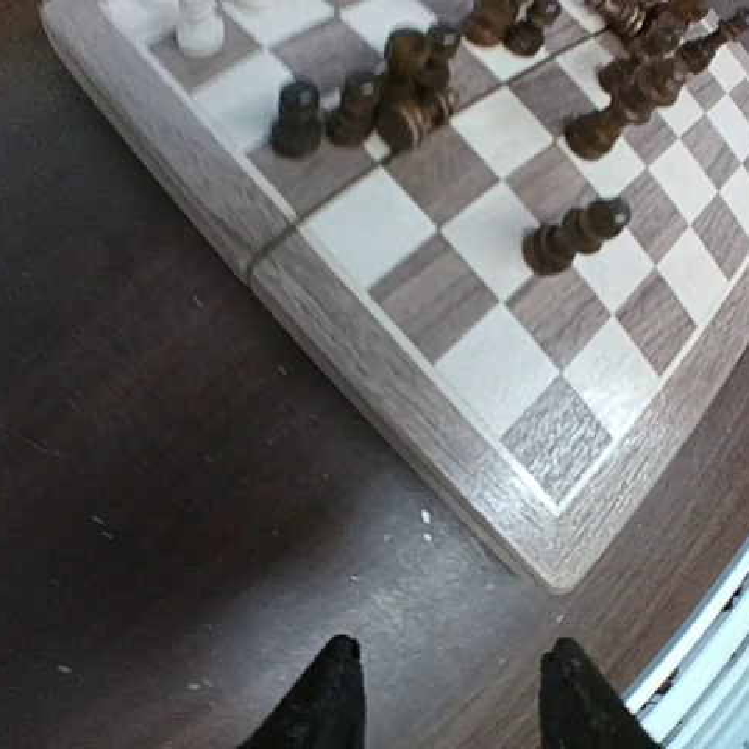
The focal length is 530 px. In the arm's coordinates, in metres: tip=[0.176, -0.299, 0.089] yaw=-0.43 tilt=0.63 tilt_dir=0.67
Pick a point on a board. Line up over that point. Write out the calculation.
Board: pixel (543, 398)
Where the gripper would land: (378, 574)
Gap right in the picture ≈ 0.047 m
Gap up in the picture ≈ 0.059 m
Picture right, in the arm's axes = (cos(yaw), sin(yaw)) = (cos(-0.43), sin(-0.43)) = (0.909, -0.417)
Picture up, in the arm's axes = (-sin(yaw), cos(yaw)) = (0.417, 0.909)
Move = gap right × picture right + gap up × picture up = 0.047 × (0.909, -0.417) + 0.059 × (0.417, 0.909) = (0.067, 0.034) m
Target = tip + move = (0.176, -0.299) + (0.067, 0.034) = (0.243, -0.265) m
Distance to move = √(0.067² + 0.034²) = 0.075 m
Lined up before moving (within 0.02 m)? 0.075 ≥ 0.02, so no
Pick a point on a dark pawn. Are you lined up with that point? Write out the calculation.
Dark pawn: pixel (297, 131)
Where the gripper would land: (378, 574)
Gap right in the picture ≈ -0.035 m
Gap up in the picture ≈ 0.130 m
Picture right, in the arm's axes = (cos(yaw), sin(yaw)) = (cos(-0.43), sin(-0.43)) = (0.909, -0.417)
Picture up, in the arm's axes = (-sin(yaw), cos(yaw)) = (0.417, 0.909)
Move = gap right × picture right + gap up × picture up = -0.035 × (0.909, -0.417) + 0.130 × (0.417, 0.909) = (0.022, 0.133) m
Target = tip + move = (0.176, -0.299) + (0.022, 0.133) = (0.198, -0.166) m
Distance to move = √(0.022² + 0.133²) = 0.135 m
Lined up (within 0.02 m)? 0.135 ≥ 0.02, so no
